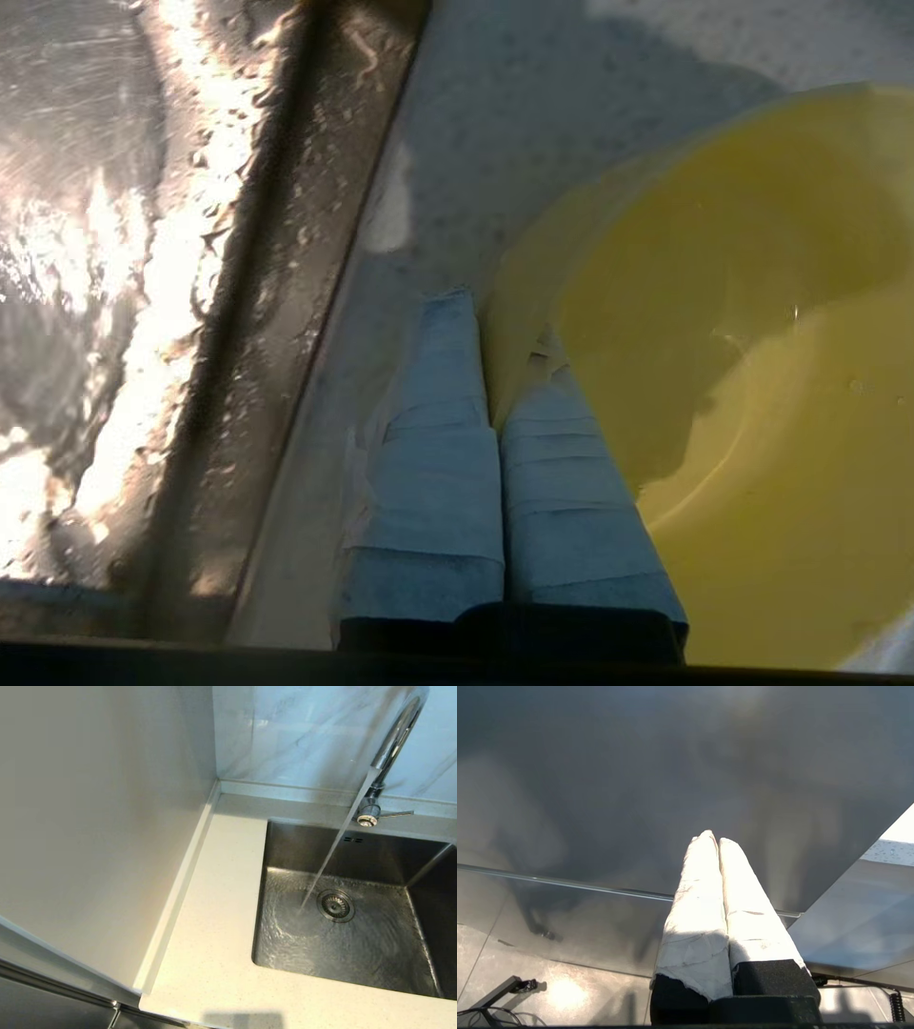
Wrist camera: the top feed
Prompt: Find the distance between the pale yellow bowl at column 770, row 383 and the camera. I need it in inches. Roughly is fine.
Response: About 8 inches.

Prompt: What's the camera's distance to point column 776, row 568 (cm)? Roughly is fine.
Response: It's roughly 18 centimetres from the lens.

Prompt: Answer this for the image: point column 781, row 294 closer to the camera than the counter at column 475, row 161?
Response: no

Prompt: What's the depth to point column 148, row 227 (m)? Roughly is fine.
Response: Depth: 0.33 metres.

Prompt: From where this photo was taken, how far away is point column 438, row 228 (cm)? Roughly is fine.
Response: It's 16 centimetres away.

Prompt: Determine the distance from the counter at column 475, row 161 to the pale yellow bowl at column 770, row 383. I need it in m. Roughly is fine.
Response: Around 0.11 metres, point to point.

